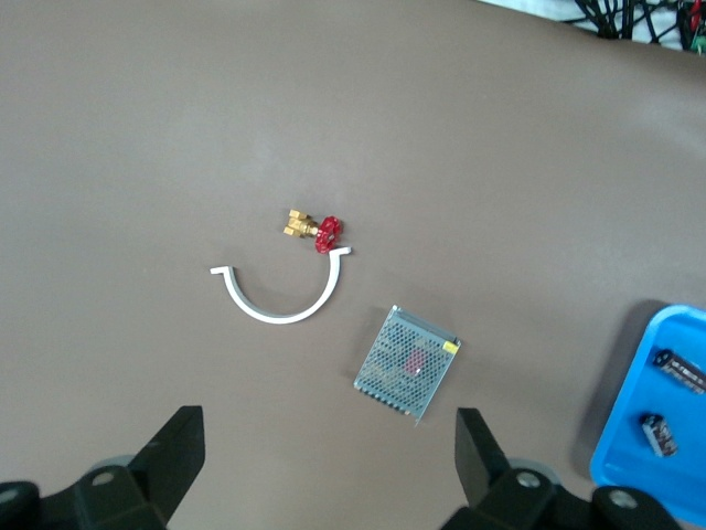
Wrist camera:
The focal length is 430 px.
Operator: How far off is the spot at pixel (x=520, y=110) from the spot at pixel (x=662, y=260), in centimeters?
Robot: 27.0 cm
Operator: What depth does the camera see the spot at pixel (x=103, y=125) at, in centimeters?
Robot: 62.2 cm
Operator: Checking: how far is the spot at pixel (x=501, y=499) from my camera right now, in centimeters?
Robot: 9.7 cm
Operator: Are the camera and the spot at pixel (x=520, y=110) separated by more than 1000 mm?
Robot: no
